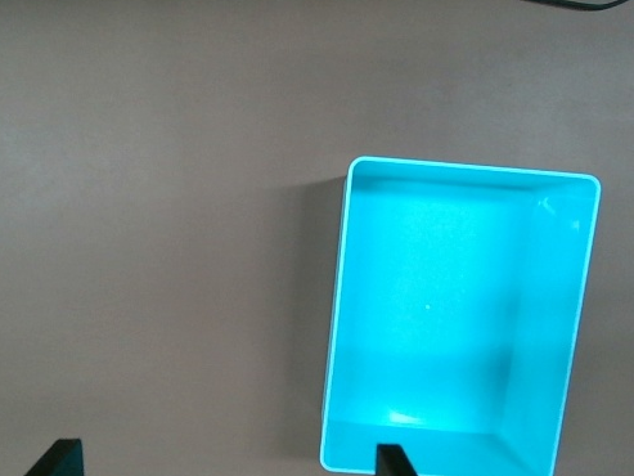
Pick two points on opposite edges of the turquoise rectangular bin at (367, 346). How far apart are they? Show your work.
Actual size ≈ 25.1 cm
Edges: (333, 310), (577, 335)
Apparent size = √((577 - 333)² + (335 - 310)²) = 245 px
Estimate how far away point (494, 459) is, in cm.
54.9
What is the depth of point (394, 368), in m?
0.598
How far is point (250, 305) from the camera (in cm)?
59.4
